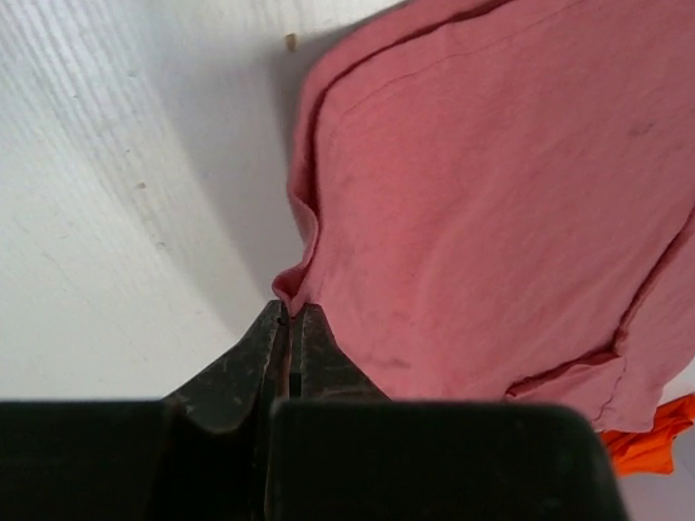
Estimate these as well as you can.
> From where the camera stands, is the spot at (358, 180) or the spot at (506, 373) closer? Answer in a sentence.
Checking the spot at (358, 180) against the spot at (506, 373), the one with less depth is the spot at (358, 180).
> I'd like the distance from the camera to the spot at (680, 185). Answer in a sentence.
From the viewpoint of this photo, the spot at (680, 185) is 324 mm away.
> Between the spot at (327, 4) and the spot at (636, 12), what's closest to the camera? Answer in a sentence.
In the depth comparison of the spot at (327, 4) and the spot at (636, 12), the closer one is the spot at (327, 4).
> Estimate the camera's range to the spot at (376, 160). Answer in a sentence.
In camera coordinates, the spot at (376, 160) has a depth of 229 mm.
> Give me the depth of the spot at (683, 439). Answer in a sentence.
The distance between the lens and the spot at (683, 439) is 900 mm.
> What is the Euclidean distance between the spot at (327, 4) and the spot at (358, 180)? Answer in a sentence.
Measured in 3D, the distance from the spot at (327, 4) to the spot at (358, 180) is 77 mm.
